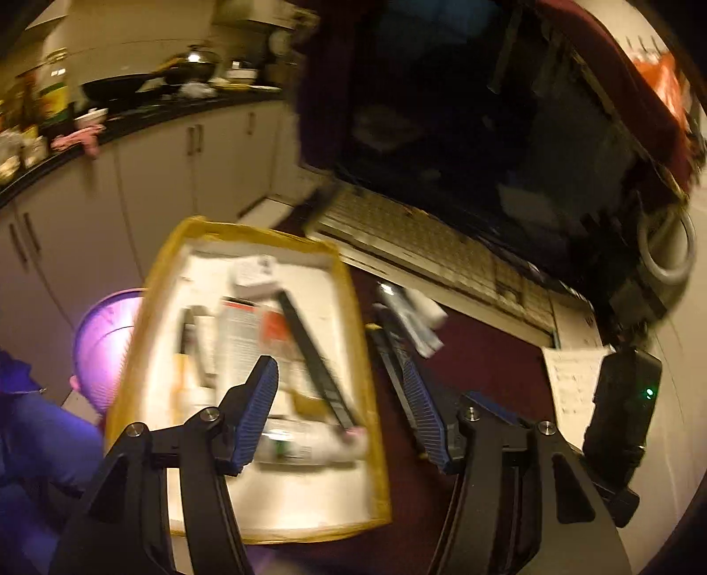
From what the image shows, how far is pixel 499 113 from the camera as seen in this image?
27.6 cm

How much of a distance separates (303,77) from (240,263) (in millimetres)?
247

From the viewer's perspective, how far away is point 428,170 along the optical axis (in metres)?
0.38

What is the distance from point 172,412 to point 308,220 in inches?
11.99

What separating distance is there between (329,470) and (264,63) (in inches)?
73.72

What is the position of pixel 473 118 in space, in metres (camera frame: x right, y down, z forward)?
(0.190, -0.246, 0.295)

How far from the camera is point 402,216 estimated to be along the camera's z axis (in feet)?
1.33

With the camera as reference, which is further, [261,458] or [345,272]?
[345,272]

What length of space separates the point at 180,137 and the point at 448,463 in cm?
114.7

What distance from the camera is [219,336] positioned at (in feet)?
0.55

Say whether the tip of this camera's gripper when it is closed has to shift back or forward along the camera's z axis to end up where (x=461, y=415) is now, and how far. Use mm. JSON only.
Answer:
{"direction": "back", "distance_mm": 57}

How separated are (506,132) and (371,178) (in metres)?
0.23

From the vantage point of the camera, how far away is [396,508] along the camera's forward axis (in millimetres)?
162

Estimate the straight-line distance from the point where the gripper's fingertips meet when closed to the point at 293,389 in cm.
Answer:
7.4

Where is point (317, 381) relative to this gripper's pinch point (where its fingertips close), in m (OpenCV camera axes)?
(-0.015, 0.027, 0.050)

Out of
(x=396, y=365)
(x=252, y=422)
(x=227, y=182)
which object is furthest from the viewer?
(x=227, y=182)

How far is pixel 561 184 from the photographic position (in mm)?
306

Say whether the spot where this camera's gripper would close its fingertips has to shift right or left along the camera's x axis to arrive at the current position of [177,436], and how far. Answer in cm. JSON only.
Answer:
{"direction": "left", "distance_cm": 5.2}

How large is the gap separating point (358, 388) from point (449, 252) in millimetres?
265

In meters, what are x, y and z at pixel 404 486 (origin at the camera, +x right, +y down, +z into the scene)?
(0.053, 0.160, 0.177)

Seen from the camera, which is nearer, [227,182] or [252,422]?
[252,422]

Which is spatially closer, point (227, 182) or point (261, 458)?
point (261, 458)

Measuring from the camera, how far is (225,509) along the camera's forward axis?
4.4 centimetres

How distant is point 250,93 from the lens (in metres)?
1.04

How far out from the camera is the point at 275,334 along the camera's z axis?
218mm

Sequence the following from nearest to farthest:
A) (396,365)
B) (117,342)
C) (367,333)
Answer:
(396,365), (367,333), (117,342)

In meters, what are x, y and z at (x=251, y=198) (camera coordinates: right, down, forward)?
(-0.542, -0.569, 1.542)
